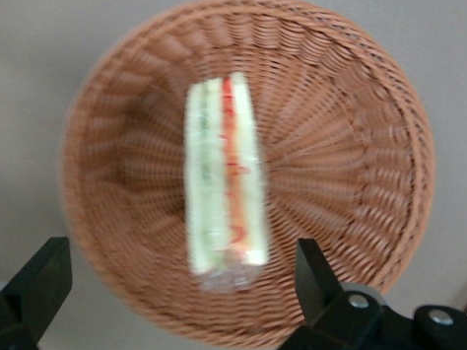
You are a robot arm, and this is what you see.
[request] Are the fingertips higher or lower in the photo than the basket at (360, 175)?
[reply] Lower.
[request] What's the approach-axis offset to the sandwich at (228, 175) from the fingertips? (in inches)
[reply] 3.8 in.
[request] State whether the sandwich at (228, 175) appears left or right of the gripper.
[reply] Right.
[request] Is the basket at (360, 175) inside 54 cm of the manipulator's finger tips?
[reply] Yes.
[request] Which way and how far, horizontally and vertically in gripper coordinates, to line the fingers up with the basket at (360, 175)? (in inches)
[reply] Right 5.5 in / down 0.9 in.
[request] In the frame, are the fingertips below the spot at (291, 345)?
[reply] No.
